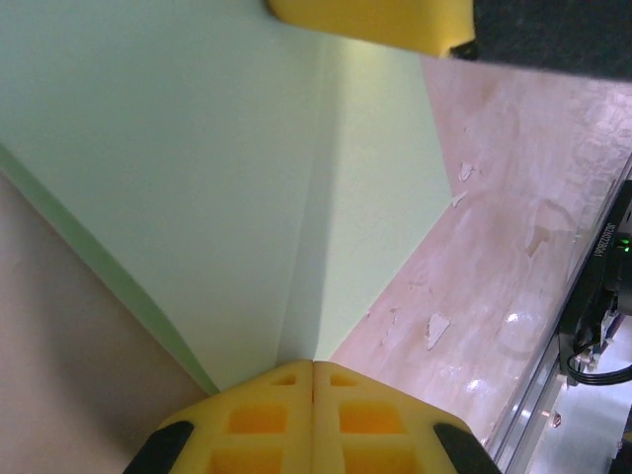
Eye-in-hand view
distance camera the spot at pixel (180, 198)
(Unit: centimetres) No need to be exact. 7 cm
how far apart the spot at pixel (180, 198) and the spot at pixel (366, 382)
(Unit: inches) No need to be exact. 2 in
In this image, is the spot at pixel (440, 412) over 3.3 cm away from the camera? yes
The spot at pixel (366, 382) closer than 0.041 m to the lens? no
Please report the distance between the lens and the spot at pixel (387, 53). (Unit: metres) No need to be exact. 0.10 m
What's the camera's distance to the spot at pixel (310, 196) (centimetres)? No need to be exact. 9 cm
